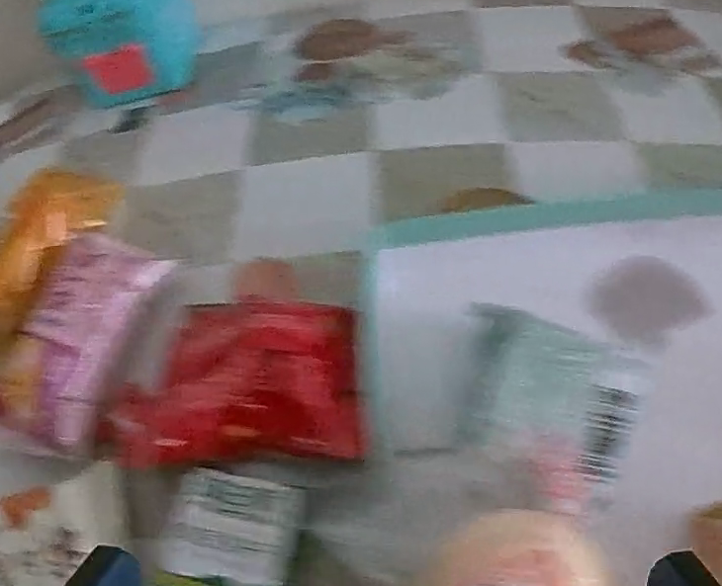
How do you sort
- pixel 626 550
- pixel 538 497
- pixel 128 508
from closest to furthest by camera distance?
1. pixel 538 497
2. pixel 626 550
3. pixel 128 508

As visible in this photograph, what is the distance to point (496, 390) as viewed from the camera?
0.194 m

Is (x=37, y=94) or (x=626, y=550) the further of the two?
(x=37, y=94)

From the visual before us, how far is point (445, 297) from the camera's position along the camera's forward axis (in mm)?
245

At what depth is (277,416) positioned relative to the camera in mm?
203

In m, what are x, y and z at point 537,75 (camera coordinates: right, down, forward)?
(0.099, -0.127, 0.323)

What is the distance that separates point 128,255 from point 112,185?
0.165ft

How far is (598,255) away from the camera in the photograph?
0.245 metres

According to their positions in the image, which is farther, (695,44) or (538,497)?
(695,44)

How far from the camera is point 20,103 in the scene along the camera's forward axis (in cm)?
39.3

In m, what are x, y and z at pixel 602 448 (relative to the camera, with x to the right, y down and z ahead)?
(0.077, 0.048, 0.179)

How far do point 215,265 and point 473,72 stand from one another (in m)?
0.181

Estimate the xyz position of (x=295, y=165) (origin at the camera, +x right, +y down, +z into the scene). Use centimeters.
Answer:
(-3.4, -6.5, 30.5)

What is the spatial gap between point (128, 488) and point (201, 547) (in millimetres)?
59

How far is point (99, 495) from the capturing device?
0.687 ft

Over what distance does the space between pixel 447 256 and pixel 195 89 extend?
8.40 inches

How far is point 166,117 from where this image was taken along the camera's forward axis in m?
0.348

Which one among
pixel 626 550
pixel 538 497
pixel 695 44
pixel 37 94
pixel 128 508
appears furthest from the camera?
pixel 37 94

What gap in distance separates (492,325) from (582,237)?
0.060m

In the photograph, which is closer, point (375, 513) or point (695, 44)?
point (375, 513)

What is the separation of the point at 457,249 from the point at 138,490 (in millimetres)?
161

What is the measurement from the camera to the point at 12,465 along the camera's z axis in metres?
0.236

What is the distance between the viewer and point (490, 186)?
0.922 feet
